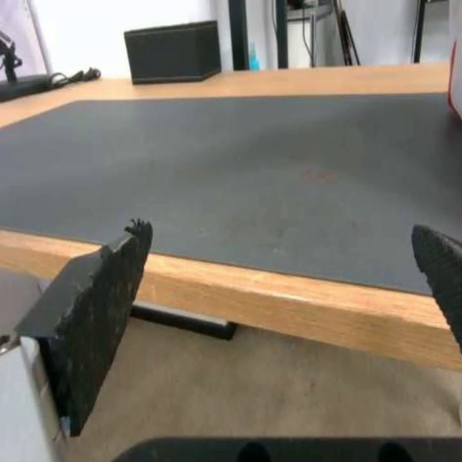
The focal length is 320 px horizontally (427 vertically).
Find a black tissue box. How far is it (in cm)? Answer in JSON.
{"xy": [170, 53], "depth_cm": 77.0}
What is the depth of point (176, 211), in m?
0.310
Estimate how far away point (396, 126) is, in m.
0.412
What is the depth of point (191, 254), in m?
0.260
